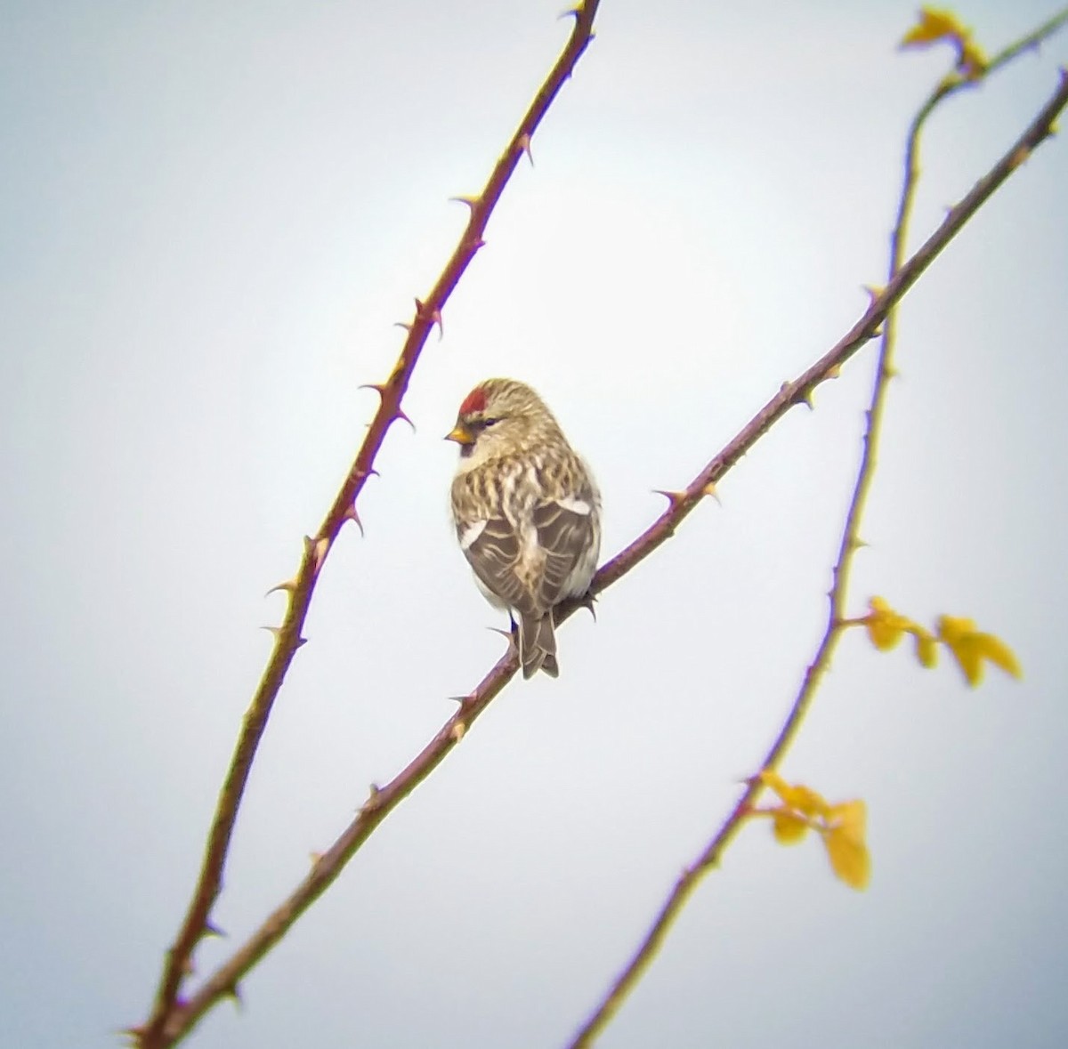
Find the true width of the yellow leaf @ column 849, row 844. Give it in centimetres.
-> 1.5 cm
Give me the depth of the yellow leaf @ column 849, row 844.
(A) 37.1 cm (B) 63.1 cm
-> B
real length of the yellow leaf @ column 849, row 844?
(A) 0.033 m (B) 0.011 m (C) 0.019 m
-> A
